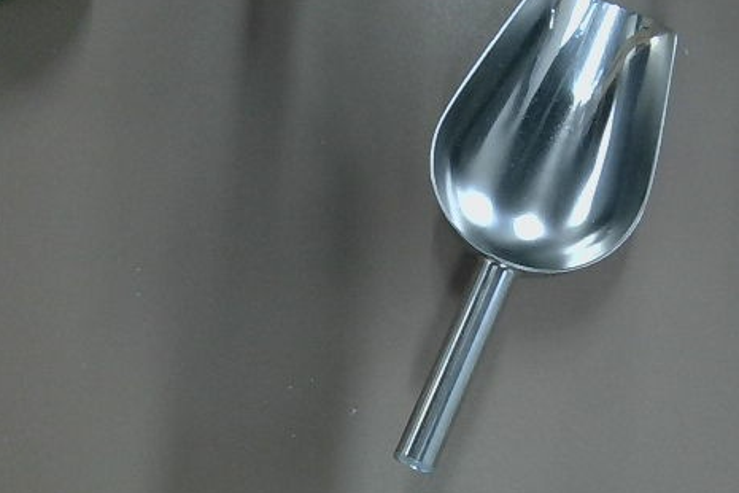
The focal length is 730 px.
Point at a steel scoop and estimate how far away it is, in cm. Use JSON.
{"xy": [550, 153], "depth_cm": 33.6}
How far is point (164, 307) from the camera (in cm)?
36.3
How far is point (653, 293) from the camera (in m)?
0.36
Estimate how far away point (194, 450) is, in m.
0.36
